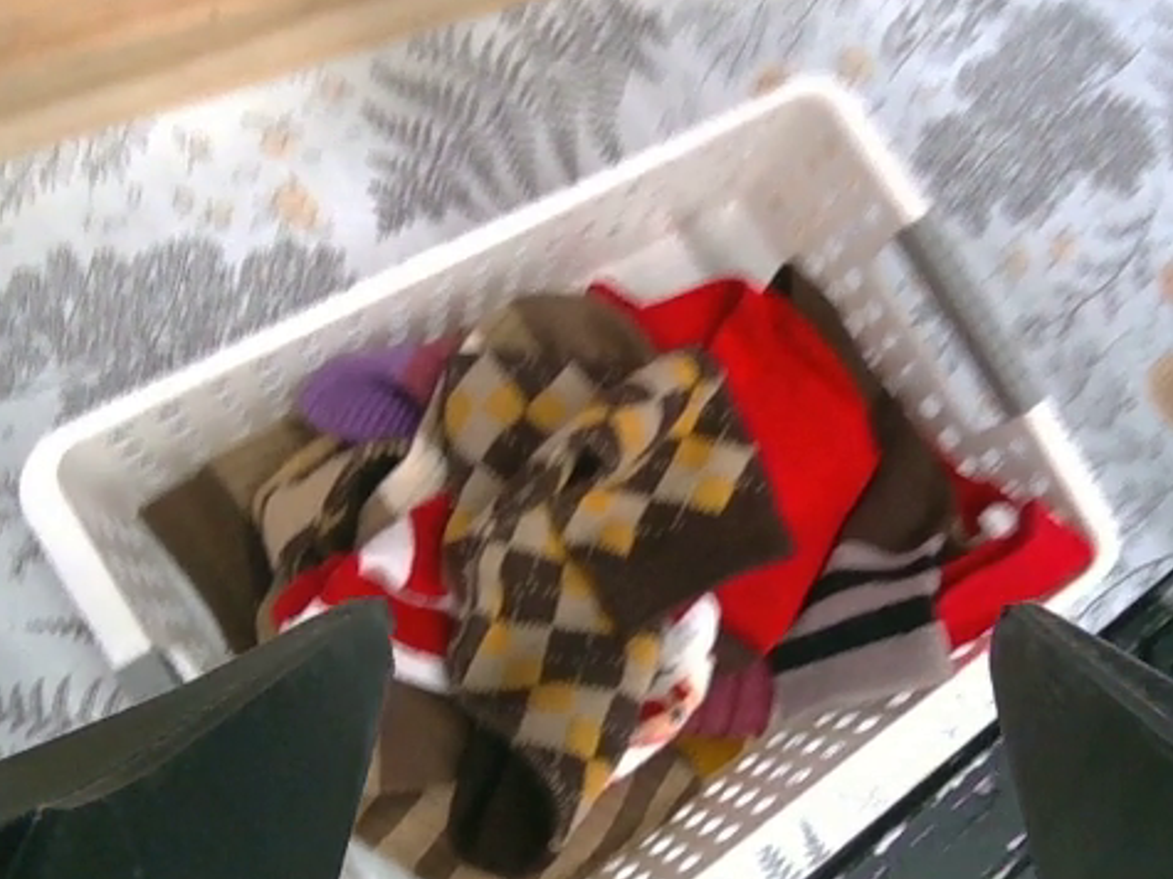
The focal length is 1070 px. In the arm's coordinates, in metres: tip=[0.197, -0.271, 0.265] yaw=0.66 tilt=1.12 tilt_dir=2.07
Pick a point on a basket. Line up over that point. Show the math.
Basket: at (779, 186)
Where the gripper would land: (513, 676)
Offset right in the picture ~ 0.103 m
Offset up in the picture ~ 0.198 m
Picture right, in the arm's axes = (cos(yaw), sin(yaw)) = (cos(0.66), sin(0.66)) = (0.790, 0.613)
Picture up, in the arm's axes = (-sin(yaw), cos(yaw)) = (-0.613, 0.790)
Move = offset right * picture right + offset up * picture up = 0.103 * (0.790, 0.613) + 0.198 * (-0.613, 0.790) = (-0.040, 0.220) m
Target = tip + move = (0.197, -0.271) + (-0.040, 0.220) = (0.157, -0.051) m
Length of the move = sqrt((-0.040)**2 + 0.220**2) = 0.224 m
Lined up before the move (within 0.02 m)? 0.224 >= 0.02, so no
